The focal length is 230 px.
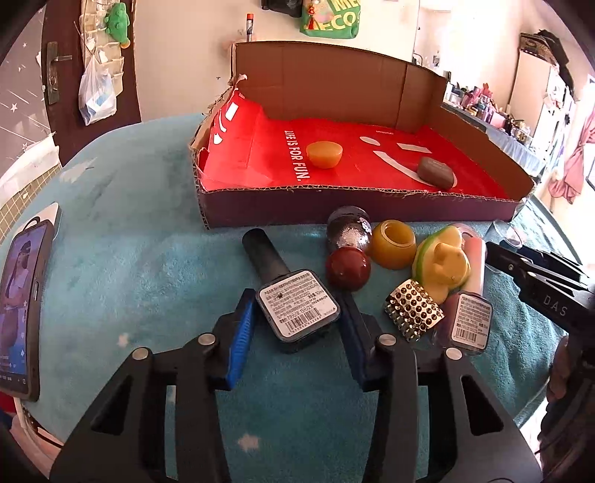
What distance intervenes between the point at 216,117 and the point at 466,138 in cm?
35.2

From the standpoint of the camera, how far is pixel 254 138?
0.752ft

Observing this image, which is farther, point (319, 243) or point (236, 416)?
point (319, 243)

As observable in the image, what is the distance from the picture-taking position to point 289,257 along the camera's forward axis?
5.76 inches

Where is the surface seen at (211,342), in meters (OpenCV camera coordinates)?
(-0.031, 0.038, 0.074)

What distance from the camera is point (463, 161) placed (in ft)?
0.892

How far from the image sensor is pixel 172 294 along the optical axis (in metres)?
0.119

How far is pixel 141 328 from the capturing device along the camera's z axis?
0.329ft

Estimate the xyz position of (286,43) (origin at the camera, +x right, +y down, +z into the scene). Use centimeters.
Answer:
(-1.2, -28.5, 24.8)

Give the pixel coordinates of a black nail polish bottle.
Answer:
(293, 297)

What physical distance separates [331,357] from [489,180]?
31.8 cm

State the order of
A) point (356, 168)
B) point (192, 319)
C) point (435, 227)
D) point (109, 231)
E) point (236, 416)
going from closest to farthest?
point (236, 416) → point (192, 319) → point (109, 231) → point (435, 227) → point (356, 168)

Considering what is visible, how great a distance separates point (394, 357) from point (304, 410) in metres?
0.051

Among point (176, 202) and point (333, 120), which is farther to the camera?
point (333, 120)

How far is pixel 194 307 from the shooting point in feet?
0.378

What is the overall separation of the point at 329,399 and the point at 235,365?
1.98 inches

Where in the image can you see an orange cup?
(324, 154)

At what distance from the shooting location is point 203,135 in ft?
0.444

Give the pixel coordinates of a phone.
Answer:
(22, 301)

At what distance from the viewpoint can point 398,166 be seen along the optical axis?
249 mm
